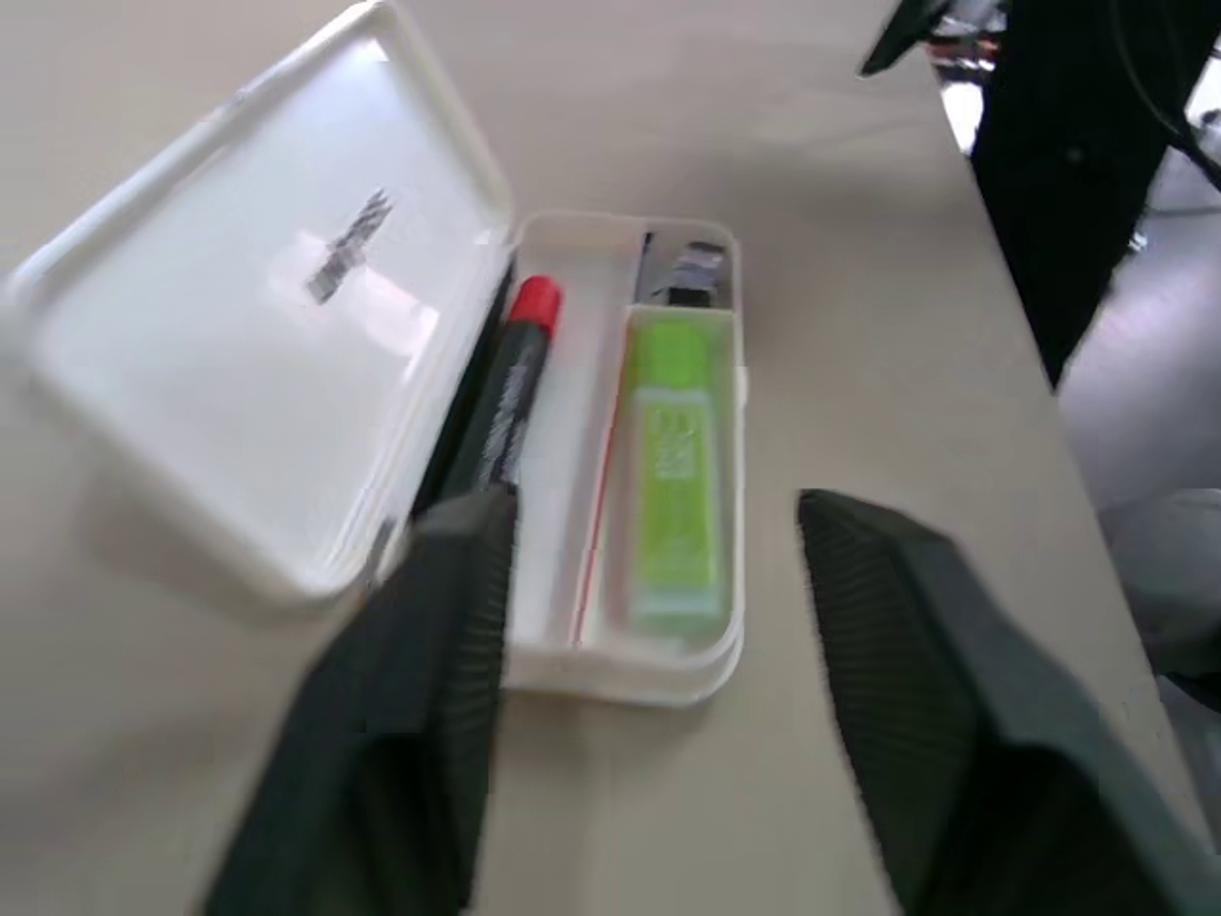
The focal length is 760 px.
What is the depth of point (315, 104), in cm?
18.6
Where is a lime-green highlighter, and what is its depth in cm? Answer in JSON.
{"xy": [676, 590], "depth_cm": 17.5}
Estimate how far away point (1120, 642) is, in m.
0.179
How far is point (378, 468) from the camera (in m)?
0.183
